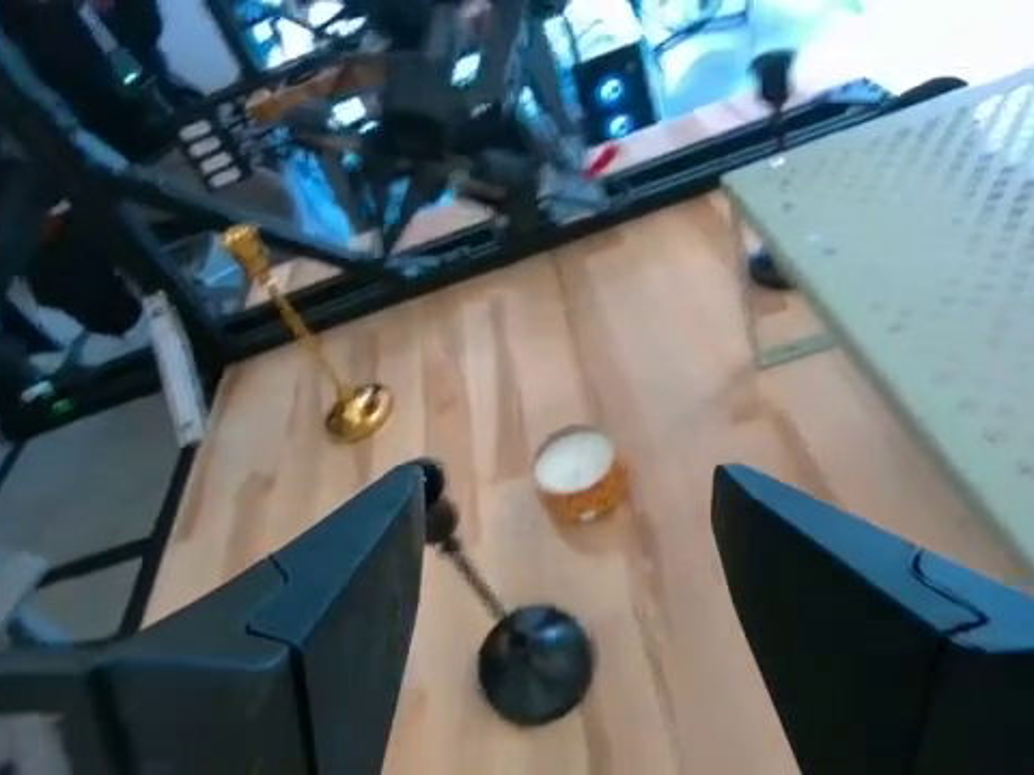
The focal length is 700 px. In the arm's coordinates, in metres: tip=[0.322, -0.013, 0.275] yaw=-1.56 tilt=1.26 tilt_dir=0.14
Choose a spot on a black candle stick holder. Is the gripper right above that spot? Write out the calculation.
Black candle stick holder: pixel (537, 646)
Where the gripper would land: below the image
Gap right in the image: about -0.102 m
Gap up in the image: about 0.135 m
Image right, in the arm's axes = (cos(yaw), sin(yaw)) = (cos(-1.56), sin(-1.56)) = (0.011, -1.000)
Image up, in the arm's axes = (-sin(yaw), cos(yaw)) = (1.000, 0.011)
Move = gap right * image right + gap up * image up = -0.102 * (0.011, -1.000) + 0.135 * (1.000, 0.011) = (0.134, 0.103) m
New position = tip + move = (0.322, -0.013) + (0.134, 0.103) = (0.456, 0.090) m
Length of the move = sqrt(0.134^2 + 0.103^2) = 0.169 m
Lined up (within 0.02 m)? 0.169 >= 0.02, so no
